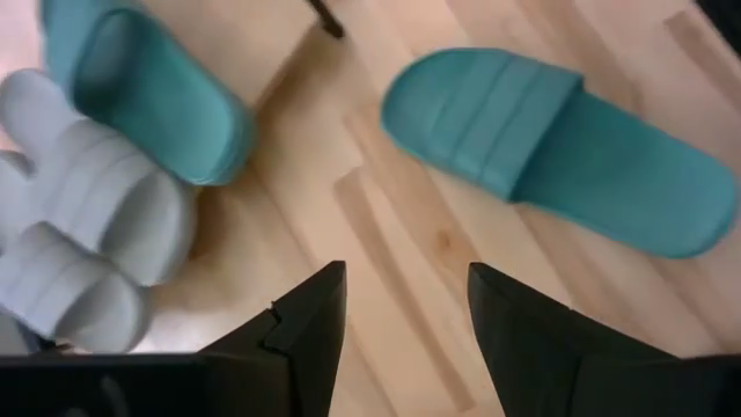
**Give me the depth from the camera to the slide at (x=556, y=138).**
273 mm from the camera.

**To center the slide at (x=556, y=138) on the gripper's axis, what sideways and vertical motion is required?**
Approximately 123 mm right and 13 mm up.

